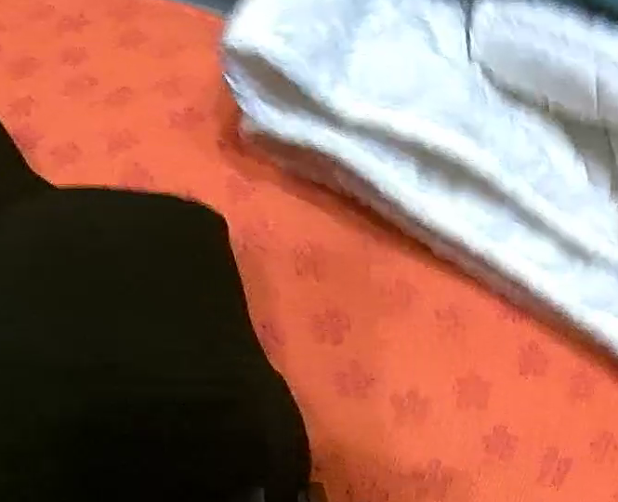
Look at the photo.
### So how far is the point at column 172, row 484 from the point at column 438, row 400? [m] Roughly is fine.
0.08 meters

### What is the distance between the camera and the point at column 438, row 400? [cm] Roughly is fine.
19 centimeters

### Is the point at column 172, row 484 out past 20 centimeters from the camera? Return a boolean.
False

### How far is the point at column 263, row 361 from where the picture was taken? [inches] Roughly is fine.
7 inches

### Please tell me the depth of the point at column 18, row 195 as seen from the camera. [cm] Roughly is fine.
20 centimeters

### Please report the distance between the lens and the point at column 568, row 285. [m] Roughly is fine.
0.19 meters

